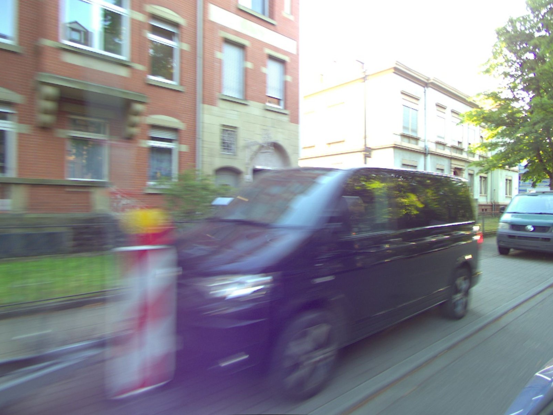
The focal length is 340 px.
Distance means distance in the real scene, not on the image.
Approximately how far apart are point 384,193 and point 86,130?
406 inches

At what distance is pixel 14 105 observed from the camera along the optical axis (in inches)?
358

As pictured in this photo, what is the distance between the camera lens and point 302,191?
3.24 m

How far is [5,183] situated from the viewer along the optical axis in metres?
7.78

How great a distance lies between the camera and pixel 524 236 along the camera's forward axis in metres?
9.93

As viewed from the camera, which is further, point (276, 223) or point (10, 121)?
point (10, 121)

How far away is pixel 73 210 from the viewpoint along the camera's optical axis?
10.0 meters

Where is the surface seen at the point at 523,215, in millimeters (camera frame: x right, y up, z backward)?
(7242, -224, -10177)

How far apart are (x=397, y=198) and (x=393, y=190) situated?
0.39 ft

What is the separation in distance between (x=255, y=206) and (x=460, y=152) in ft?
92.2

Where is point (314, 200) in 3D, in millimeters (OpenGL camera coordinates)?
(343, 60, -3076)

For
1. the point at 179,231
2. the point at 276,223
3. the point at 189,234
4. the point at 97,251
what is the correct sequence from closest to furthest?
1. the point at 276,223
2. the point at 189,234
3. the point at 179,231
4. the point at 97,251

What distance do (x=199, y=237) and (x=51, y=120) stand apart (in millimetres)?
9068

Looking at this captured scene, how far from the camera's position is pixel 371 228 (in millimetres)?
3538

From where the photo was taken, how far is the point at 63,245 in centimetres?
849

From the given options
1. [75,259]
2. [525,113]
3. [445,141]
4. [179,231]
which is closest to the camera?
[179,231]

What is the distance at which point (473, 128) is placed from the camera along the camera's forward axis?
2895cm

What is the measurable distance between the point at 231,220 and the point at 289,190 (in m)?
0.63

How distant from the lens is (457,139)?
26.8 m

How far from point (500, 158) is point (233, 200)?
55.5ft

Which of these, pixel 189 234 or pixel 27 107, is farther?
pixel 27 107

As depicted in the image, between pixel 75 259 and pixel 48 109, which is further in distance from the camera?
pixel 48 109

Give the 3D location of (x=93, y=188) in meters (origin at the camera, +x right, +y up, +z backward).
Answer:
(-4.84, 0.47, -8.99)
